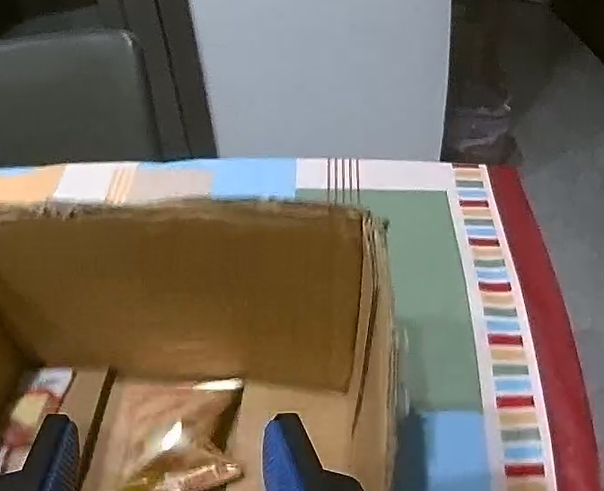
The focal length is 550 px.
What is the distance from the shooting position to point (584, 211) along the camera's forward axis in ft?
5.259

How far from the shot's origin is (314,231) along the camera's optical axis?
0.246 metres

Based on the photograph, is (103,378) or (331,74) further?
(331,74)

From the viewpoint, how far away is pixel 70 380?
33.3 centimetres

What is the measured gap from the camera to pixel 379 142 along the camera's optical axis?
1429 millimetres

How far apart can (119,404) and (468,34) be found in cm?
175.8

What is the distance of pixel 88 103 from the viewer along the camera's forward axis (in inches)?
22.67

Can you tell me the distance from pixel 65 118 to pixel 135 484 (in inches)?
17.98

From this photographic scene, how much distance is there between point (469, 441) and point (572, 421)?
0.244 feet

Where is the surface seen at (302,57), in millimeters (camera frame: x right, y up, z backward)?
(16, 445, -1273)

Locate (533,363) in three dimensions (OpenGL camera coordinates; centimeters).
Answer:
(16.5, -7.7, -35.8)

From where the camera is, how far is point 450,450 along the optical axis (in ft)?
1.033

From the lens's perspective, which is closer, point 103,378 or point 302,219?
point 302,219

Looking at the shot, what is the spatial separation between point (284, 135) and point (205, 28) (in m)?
0.349

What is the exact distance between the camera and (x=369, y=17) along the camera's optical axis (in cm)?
119.5

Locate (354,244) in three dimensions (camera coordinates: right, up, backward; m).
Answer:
(0.024, 0.001, -0.249)

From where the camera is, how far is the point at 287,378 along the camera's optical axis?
329mm

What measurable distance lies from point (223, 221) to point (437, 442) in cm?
19.2

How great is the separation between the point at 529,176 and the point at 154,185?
1.530 meters

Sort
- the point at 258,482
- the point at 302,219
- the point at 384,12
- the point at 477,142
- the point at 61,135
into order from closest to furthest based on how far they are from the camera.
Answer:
the point at 302,219 → the point at 258,482 → the point at 61,135 → the point at 384,12 → the point at 477,142

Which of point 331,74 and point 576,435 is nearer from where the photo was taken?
point 576,435

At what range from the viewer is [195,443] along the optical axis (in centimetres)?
28.1

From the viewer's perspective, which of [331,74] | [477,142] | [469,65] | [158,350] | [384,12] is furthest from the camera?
[469,65]
